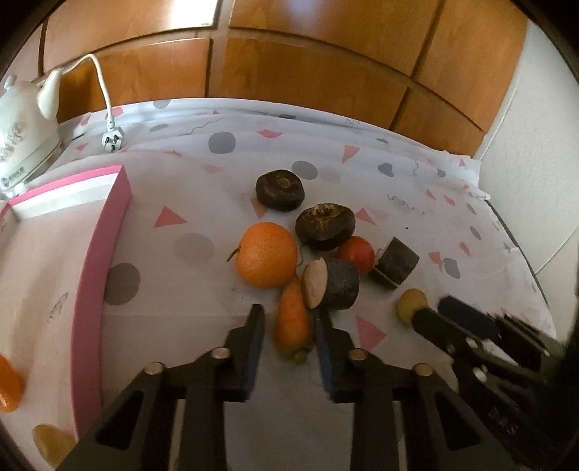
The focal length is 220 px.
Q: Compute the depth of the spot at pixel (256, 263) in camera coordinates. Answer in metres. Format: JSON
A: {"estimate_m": 0.119}
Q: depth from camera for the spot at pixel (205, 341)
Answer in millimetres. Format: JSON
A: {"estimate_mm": 108}
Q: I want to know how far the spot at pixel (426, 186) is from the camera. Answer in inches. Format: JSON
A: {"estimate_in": 12.2}
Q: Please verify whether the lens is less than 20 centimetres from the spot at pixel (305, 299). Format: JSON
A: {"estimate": true}
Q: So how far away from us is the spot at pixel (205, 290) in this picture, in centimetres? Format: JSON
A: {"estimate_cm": 12.7}
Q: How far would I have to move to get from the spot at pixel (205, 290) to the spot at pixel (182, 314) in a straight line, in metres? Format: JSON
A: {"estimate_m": 0.021}
